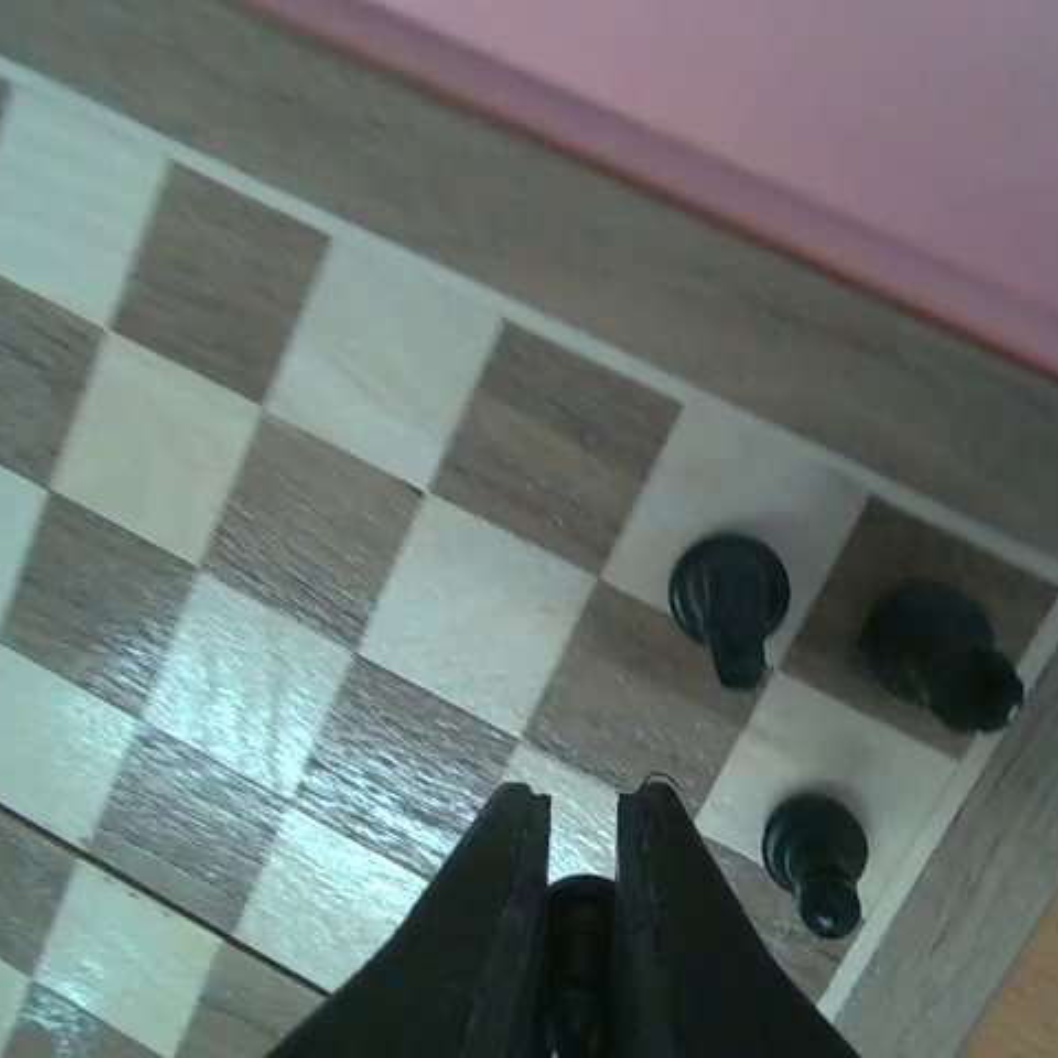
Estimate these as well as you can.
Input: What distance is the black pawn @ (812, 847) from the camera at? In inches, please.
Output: roughly 4.9 in
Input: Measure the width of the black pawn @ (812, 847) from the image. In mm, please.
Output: roughly 15 mm
